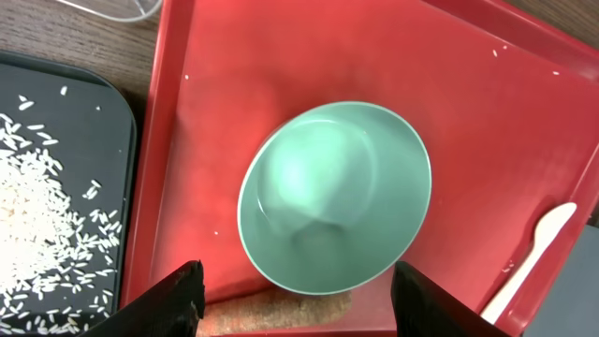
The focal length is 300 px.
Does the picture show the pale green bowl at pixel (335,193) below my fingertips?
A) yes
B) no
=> B
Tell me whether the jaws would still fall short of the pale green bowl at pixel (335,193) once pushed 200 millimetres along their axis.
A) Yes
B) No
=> B
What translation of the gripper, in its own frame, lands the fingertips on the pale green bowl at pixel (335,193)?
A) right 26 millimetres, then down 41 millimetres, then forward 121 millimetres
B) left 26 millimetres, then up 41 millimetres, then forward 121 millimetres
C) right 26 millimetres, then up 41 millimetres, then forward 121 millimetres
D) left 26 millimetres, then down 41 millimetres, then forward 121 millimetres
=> A
